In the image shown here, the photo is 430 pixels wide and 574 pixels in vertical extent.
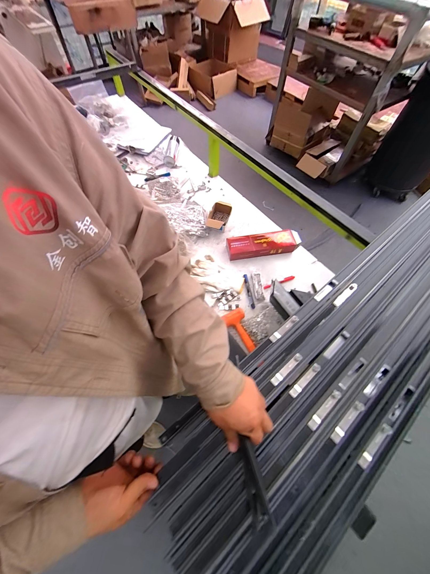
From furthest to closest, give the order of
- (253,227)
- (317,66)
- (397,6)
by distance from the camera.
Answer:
(317,66) > (397,6) > (253,227)

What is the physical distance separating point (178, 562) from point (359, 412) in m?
0.37

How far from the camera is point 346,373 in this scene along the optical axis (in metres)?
0.42

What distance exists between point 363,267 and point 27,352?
671 mm

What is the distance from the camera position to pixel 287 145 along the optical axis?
203.2 cm

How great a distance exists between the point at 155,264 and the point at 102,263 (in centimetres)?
8.1

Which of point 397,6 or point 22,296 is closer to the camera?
point 22,296

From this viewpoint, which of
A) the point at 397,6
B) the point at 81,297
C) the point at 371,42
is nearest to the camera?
the point at 81,297

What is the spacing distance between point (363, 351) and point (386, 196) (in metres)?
2.05

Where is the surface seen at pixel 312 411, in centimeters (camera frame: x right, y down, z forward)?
(18.0, 23.1, 39.1)

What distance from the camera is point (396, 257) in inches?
22.56

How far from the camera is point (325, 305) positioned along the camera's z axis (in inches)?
20.15

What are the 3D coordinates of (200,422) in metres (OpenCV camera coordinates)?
(-0.026, 0.255, 0.399)

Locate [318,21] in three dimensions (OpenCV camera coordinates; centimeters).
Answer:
(72.4, -185.6, 148.3)

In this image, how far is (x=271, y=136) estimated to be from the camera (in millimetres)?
2126

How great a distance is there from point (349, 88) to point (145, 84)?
152.5cm

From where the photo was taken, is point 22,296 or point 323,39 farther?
point 323,39

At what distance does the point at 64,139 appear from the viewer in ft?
0.56

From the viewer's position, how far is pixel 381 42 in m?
1.36

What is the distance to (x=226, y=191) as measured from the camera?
1.11 metres

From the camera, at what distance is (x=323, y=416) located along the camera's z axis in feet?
1.25

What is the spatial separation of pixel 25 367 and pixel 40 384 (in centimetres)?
2.4
